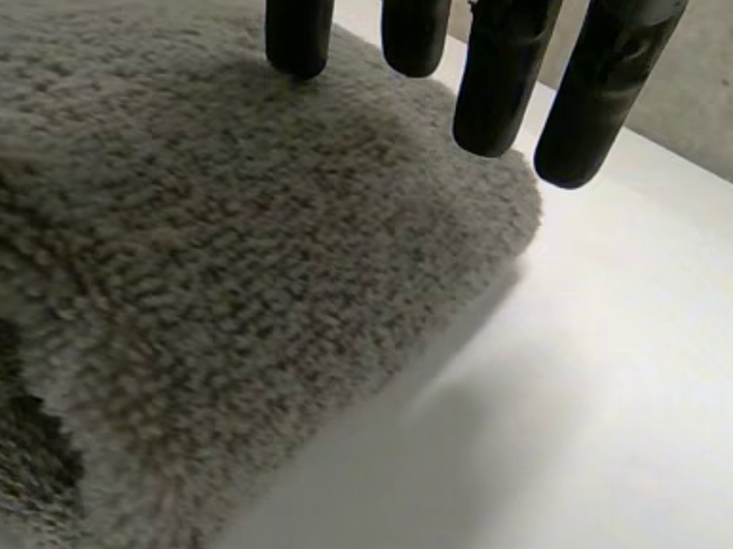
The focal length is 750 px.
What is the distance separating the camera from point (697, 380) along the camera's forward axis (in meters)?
0.321

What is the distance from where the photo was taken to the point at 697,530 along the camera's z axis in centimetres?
25.3

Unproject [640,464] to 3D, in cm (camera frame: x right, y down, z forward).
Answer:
(9.5, 6.7, 27.0)

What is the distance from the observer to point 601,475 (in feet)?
0.851

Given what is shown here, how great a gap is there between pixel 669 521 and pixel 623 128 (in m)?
0.414

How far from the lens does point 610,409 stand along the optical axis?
28.8 centimetres

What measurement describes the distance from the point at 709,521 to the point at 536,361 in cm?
7.8

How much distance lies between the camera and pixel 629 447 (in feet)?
0.902

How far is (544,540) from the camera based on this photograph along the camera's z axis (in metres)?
0.230

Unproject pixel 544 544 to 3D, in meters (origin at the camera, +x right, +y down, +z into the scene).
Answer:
(0.053, 0.082, 0.229)

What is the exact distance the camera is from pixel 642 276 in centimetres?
36.6

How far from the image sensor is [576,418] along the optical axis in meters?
0.278

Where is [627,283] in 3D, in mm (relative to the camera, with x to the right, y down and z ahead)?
(117, 5, 357)

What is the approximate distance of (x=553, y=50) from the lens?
25.10 inches
